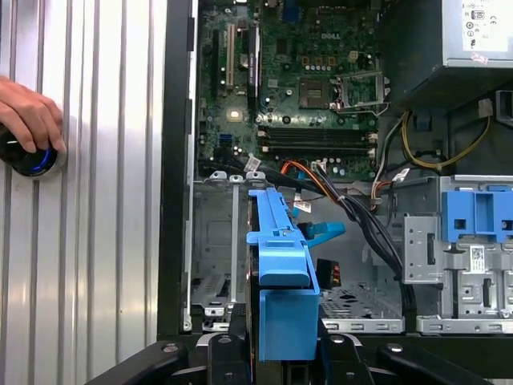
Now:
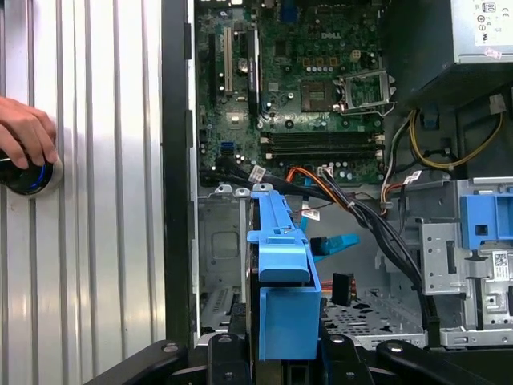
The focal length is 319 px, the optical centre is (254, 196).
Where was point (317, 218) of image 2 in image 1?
[309, 210]
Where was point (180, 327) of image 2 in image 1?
[171, 302]
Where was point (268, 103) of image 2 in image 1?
[267, 99]
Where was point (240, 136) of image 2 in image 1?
[238, 129]
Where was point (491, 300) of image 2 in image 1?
[467, 291]
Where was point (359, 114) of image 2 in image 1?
[354, 113]
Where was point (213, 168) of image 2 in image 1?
[211, 158]
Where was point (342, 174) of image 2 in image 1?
[335, 170]
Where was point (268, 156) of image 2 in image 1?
[264, 149]
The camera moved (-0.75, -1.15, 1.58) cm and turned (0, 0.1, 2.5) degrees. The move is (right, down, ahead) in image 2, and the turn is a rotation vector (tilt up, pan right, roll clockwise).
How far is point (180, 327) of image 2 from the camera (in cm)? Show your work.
Match in image 1: (171, 302)
Lens distortion: small
Corrected for the turn = (171, 302) rotated by (0, -0.1, -2.5) degrees = (175, 306)
Parallax in y = 306 − 327 = -21 px
Pixels from centre = 306 − 196 = 110 px
Depth = (focal length × move down − pixels from centre × move ahead) / parallax = (319 × (-1.15) − 110 × 1.58) / (-21) = (-366.85 − 173.8) / (-21) = -540.65 / (-21) = 25.7 cm
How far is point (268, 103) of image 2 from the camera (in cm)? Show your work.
Match in image 1: (267, 99)
Lens distortion: small
Corrected for the turn = (267, 99) rotated by (0, -0.1, -2.5) degrees = (262, 99)
Parallax in x = 262 − 268 = -6 px, too small to triangulate
Depth by eye ≈ 41.4 cm
